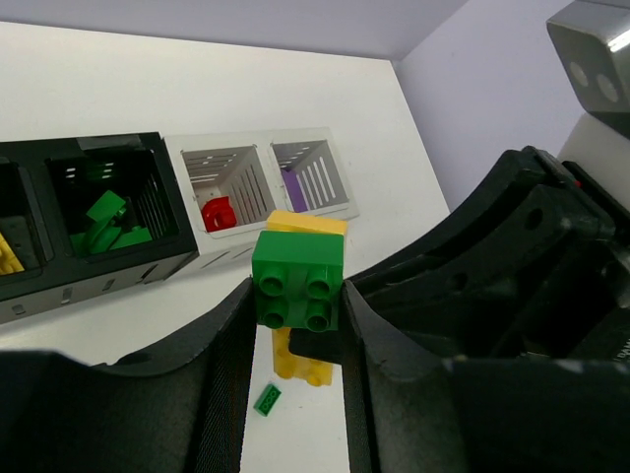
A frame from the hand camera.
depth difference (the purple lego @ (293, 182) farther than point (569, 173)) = 34.2 cm
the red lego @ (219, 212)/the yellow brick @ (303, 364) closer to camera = the yellow brick
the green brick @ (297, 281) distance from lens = 13.4 cm
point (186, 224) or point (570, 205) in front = point (570, 205)
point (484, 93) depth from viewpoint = 68.4 cm
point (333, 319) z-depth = 14.4 cm
